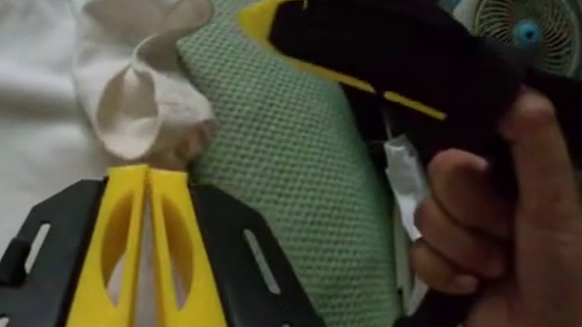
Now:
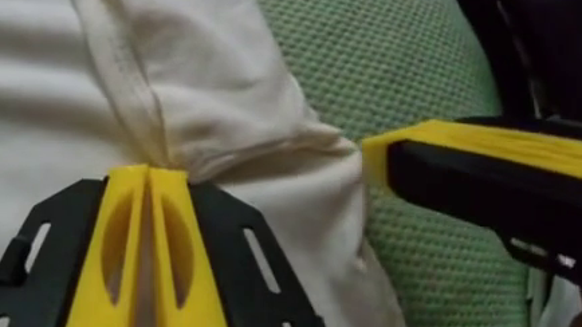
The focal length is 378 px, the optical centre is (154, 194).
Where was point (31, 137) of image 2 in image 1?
out of view
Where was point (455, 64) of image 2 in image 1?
[313, 101]
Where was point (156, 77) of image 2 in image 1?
[53, 127]
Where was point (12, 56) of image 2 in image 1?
out of view
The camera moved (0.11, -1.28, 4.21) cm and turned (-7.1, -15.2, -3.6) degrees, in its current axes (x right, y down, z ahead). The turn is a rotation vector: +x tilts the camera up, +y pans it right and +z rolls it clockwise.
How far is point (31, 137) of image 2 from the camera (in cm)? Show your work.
Same point in image 1: out of view, so can't triangulate
Depth by eye ≈ 19.8 cm
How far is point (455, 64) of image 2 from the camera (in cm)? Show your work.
Same point in image 1: (313, 101)
Lens distortion: too large to triangulate
Depth by eye ≈ 24.8 cm
